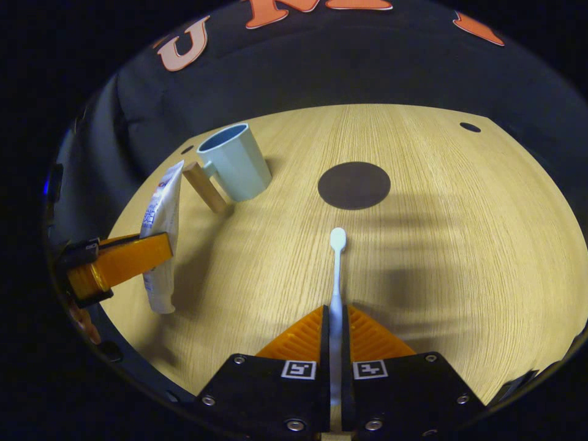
The point at column 223, row 281 is it farther from camera than the point at column 188, row 248? Answer yes or no.
Answer: No.
Estimate the true distance between the point at column 430, row 277 and the point at column 195, row 338.
Answer: 0.242 m.
Estimate the distance that separates the point at column 329, row 281 and the point at column 187, row 247.
Answer: 0.200 m.
Taking depth into account, what's the distance between the point at column 223, row 281 and the point at column 188, row 248?
Answer: 0.091 m.
What depth does the camera see the point at column 195, row 338 at?
Answer: 0.155 m.
between the point at column 196, row 291 and the point at column 430, row 277 which is further from camera
Answer: The point at column 196, row 291.
Do you think the point at column 329, row 281 or the point at column 187, row 247 is closer to the camera?
Answer: The point at column 329, row 281.
